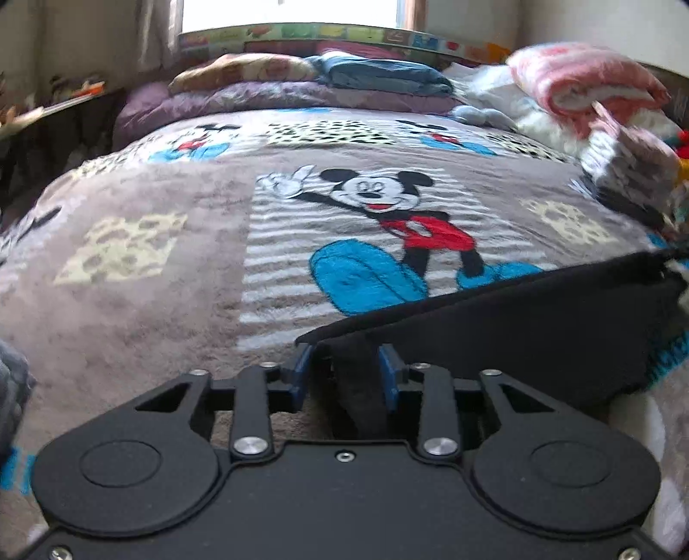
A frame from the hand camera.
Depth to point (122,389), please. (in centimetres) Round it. 15
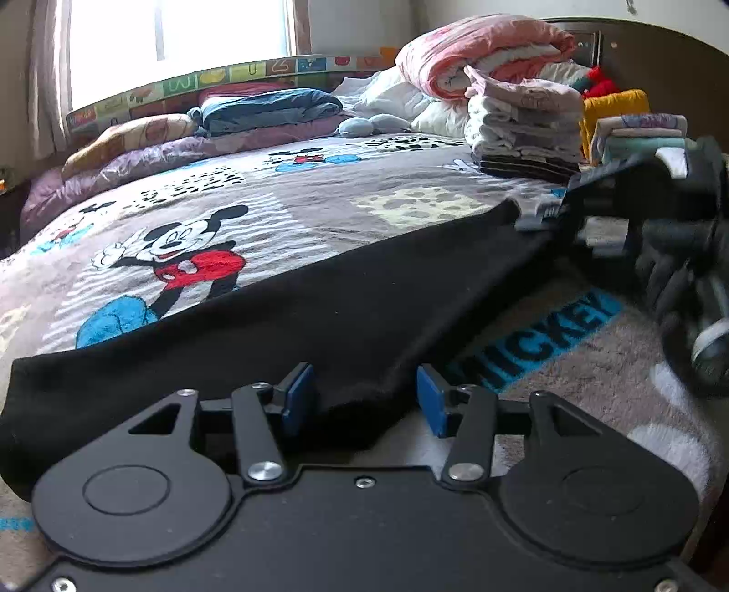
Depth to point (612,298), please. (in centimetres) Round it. 21
